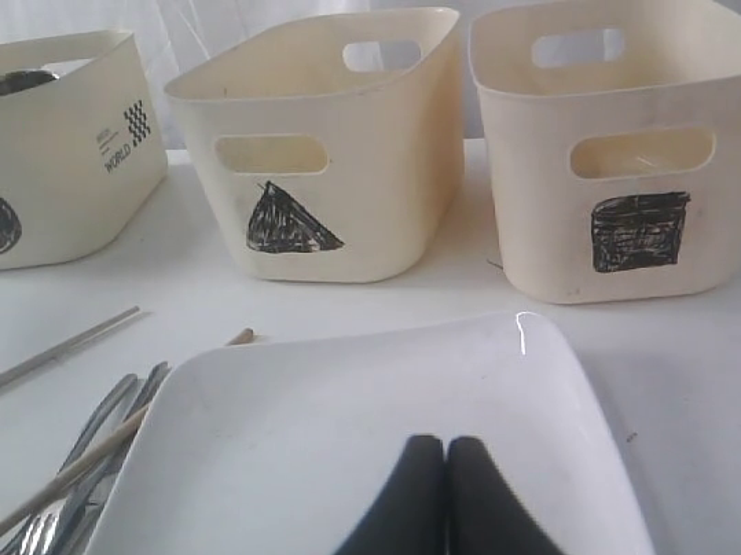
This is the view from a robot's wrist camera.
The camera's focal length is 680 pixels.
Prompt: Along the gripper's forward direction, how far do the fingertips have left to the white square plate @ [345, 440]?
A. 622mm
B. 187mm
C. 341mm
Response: B. 187mm

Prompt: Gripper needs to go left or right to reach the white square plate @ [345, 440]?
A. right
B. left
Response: B. left

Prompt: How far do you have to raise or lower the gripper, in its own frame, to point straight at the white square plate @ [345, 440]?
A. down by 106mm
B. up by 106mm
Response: A. down by 106mm

